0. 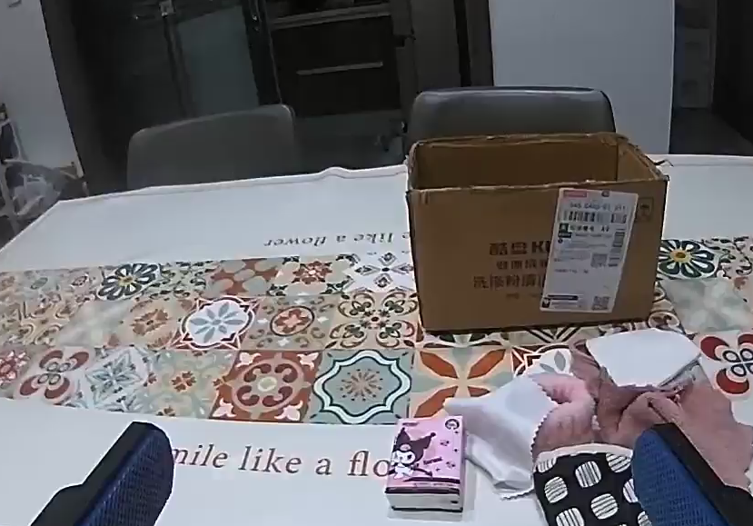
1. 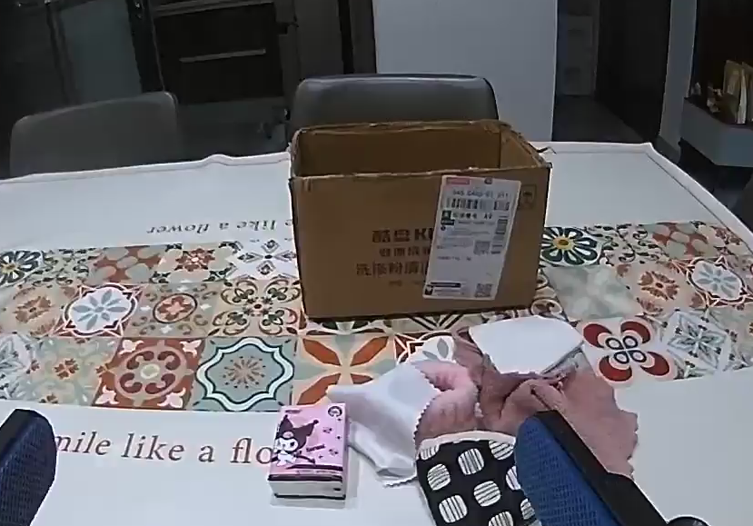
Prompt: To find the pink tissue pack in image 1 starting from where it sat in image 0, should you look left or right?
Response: left

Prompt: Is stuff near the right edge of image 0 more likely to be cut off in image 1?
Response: no

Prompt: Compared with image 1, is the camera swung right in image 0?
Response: no

